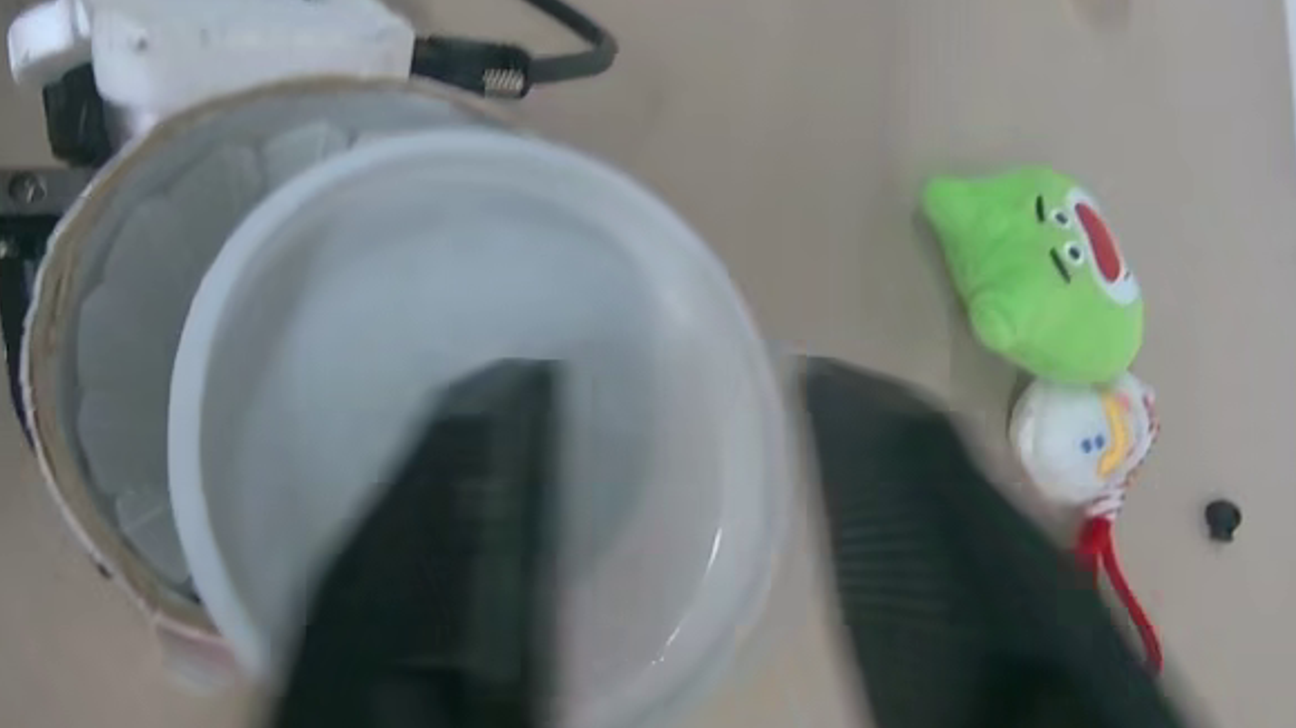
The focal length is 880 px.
1. teleop here, will the green toy @ (x=1042, y=275) fit between the pads at 1in open? Return a boolean.
false
2. What size is the green toy @ (x=1042, y=275) along its longest edge? Roughly is fine.
The estimated length of the green toy @ (x=1042, y=275) is 4in.
3. How far is it from the green toy @ (x=1042, y=275) over to the white lid @ (x=430, y=257)? Roughly is fine.
The distance of the green toy @ (x=1042, y=275) from the white lid @ (x=430, y=257) is about 12in.
4. closest to cam between the green toy @ (x=1042, y=275) and the white lid @ (x=430, y=257)?
Between the green toy @ (x=1042, y=275) and the white lid @ (x=430, y=257), the lens is nearest to the white lid.
